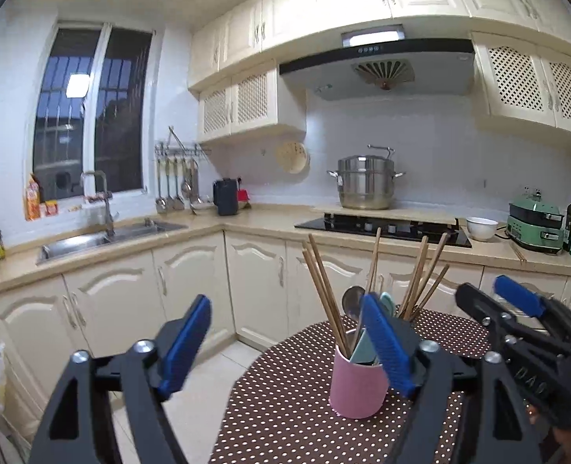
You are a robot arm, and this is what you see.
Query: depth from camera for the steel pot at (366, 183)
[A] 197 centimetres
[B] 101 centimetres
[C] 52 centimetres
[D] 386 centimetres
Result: B
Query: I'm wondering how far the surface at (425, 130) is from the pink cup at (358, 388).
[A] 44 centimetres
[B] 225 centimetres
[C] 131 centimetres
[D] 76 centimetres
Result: C
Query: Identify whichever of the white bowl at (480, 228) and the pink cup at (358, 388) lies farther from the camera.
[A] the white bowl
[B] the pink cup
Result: A
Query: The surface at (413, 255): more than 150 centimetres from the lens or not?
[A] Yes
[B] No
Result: B
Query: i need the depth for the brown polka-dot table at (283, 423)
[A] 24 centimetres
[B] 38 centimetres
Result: A
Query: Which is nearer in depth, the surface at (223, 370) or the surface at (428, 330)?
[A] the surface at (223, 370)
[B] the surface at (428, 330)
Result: B
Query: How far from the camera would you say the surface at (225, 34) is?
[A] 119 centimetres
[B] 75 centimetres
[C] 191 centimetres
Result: A
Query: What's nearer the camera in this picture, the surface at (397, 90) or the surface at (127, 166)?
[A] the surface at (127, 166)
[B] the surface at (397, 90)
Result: B
